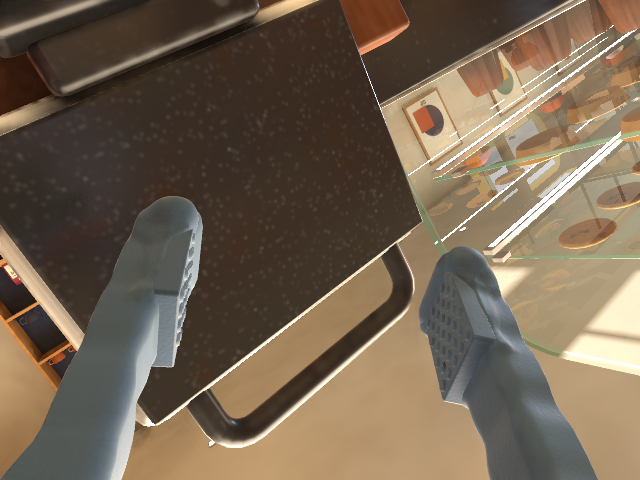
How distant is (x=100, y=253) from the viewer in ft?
0.916

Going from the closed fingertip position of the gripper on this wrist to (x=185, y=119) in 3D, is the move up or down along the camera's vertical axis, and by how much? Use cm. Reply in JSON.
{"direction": "up", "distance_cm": 8.7}

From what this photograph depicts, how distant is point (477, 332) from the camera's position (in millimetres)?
104

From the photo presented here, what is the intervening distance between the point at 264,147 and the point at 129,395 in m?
0.269

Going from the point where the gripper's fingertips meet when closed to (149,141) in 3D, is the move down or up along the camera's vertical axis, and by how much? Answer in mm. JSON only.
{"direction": "up", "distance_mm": 70}

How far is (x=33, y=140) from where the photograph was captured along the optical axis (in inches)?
10.04

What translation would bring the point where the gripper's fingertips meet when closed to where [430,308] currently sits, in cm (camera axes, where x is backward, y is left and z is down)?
(0.0, -3.4, 1.2)

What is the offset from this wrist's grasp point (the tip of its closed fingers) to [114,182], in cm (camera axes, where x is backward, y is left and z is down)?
(-14.3, 12.6, -4.4)

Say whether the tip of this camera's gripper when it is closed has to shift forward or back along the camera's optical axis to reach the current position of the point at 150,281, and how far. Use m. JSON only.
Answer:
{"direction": "back", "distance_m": 0.039}

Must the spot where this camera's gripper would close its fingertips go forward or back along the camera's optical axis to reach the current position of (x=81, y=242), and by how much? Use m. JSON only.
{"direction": "forward", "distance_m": 0.137}

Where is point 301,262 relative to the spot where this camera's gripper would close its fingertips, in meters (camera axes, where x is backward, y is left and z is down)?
(-0.218, 0.014, 0.009)

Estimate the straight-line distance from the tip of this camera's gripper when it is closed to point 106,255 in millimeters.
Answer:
196

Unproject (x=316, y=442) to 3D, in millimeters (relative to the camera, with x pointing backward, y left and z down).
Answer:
(-2305, 18, 1030)

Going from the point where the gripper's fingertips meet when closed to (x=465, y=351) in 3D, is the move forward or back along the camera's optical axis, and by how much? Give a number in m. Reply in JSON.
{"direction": "back", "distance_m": 0.030}

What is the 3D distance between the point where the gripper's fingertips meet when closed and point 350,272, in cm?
24.5

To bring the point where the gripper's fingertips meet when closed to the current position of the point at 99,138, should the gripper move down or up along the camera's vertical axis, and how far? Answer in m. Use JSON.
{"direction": "up", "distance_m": 0.069}

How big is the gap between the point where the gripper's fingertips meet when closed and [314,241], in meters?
0.222

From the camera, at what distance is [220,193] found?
0.314 m

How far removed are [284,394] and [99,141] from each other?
9.29 inches

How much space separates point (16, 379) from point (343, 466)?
2.674m
